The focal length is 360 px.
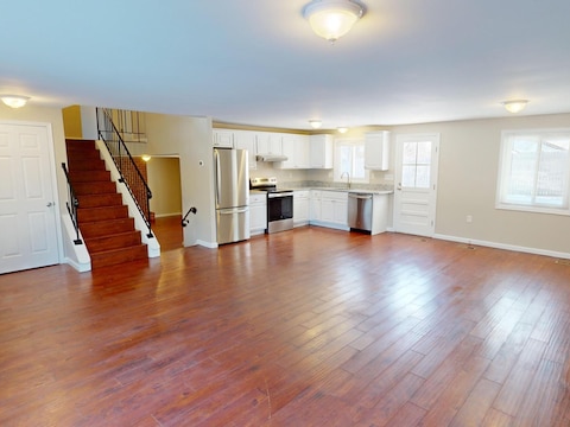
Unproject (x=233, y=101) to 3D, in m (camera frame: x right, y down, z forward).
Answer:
(-0.65, -1.42, 4.56)

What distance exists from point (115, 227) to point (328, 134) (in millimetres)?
4984

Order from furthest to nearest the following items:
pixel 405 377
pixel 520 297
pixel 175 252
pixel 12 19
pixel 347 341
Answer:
1. pixel 175 252
2. pixel 520 297
3. pixel 347 341
4. pixel 405 377
5. pixel 12 19

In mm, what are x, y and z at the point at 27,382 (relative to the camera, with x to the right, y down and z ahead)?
(-1800, 1188, 2605)

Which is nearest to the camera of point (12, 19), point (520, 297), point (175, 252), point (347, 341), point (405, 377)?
point (12, 19)

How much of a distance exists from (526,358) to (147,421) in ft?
9.12

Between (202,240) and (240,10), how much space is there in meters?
5.22

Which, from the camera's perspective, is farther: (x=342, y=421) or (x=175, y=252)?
(x=175, y=252)

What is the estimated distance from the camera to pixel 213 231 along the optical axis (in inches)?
254

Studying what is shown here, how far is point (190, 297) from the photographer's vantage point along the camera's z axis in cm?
413

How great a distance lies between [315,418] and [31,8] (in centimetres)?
271

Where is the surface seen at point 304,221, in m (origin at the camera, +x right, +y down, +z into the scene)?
(0.47, 0.18, 8.41)

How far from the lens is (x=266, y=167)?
8.14 meters

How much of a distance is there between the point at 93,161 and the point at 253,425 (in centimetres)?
604

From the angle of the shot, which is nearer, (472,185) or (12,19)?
(12,19)

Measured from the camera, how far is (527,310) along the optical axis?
11.8 ft

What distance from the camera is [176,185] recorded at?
993cm

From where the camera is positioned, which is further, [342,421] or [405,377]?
[405,377]

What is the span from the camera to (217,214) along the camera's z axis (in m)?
6.44

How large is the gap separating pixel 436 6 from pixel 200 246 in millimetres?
5630

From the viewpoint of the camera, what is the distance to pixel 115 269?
520cm

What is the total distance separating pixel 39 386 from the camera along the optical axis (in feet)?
8.40

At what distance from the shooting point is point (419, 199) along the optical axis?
710 cm
